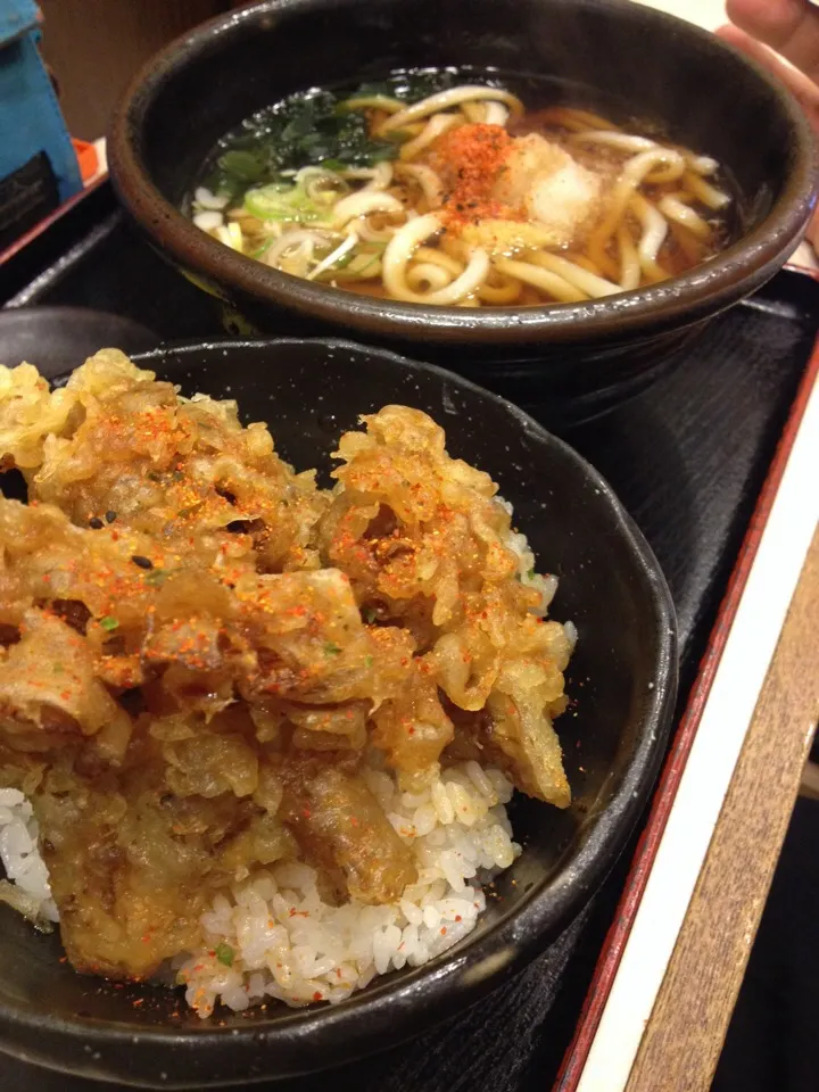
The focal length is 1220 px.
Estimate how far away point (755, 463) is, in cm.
30.5
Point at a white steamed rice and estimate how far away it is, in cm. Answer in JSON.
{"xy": [360, 933], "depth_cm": 21.6}
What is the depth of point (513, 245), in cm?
32.8
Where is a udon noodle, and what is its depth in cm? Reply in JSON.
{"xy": [478, 203], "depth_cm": 33.8}
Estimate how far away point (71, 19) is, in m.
0.41
